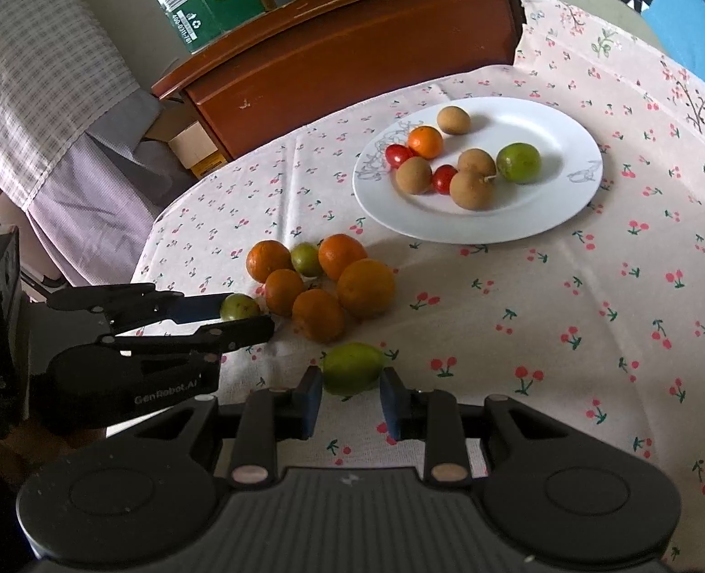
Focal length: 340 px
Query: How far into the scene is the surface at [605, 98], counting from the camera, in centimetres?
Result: 21.9 cm
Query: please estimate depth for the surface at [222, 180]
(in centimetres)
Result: 42.1 cm
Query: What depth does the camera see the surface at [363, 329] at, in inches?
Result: 7.9 in
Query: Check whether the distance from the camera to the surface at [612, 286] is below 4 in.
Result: No
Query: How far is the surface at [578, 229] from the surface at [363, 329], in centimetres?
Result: 15.4 cm
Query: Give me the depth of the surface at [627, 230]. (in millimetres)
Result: 162 mm
